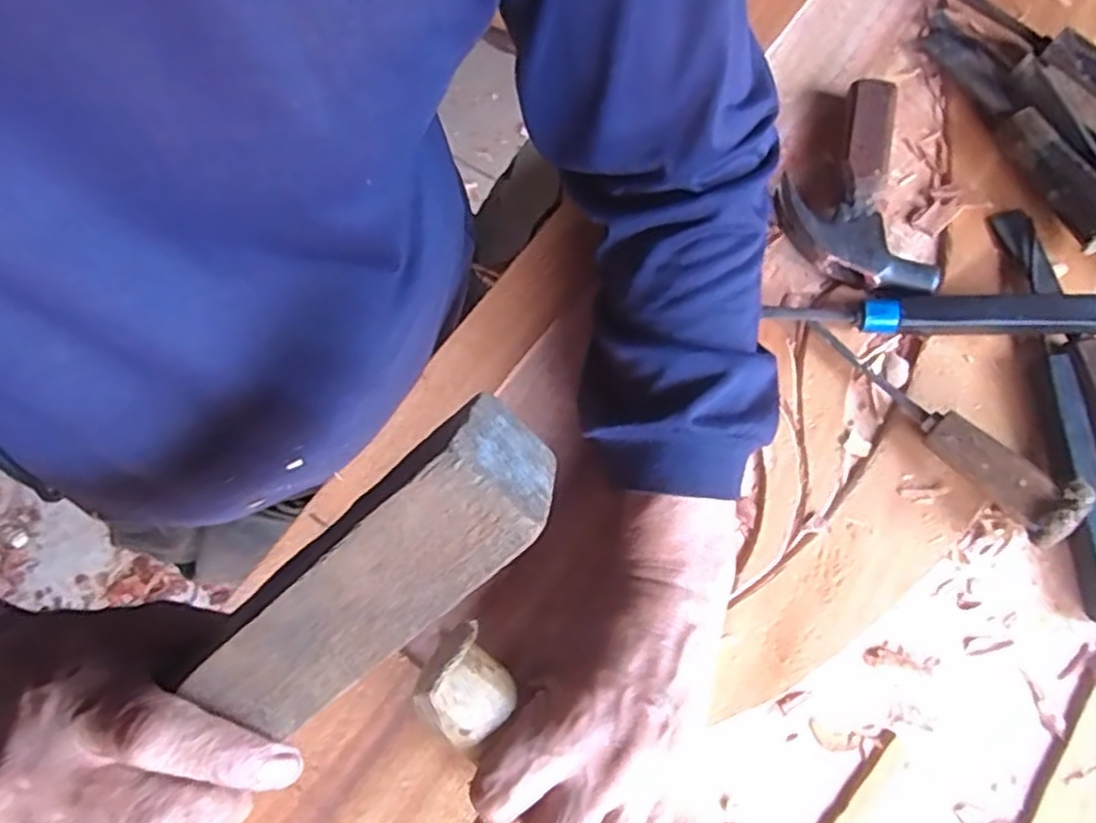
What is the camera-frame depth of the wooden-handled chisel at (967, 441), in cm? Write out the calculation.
Opposite edges: (812, 330), (1093, 501)
Actual size parallel to the image plane ≈ 18.7 cm
Size in pixels = √((1093 − 812)² + (501 − 330)²) = 329 px
Focal length ≈ 720 px
Depth = focal length × actual size / size in pixels = 720 × 18.7 / 329 = 40.9 cm
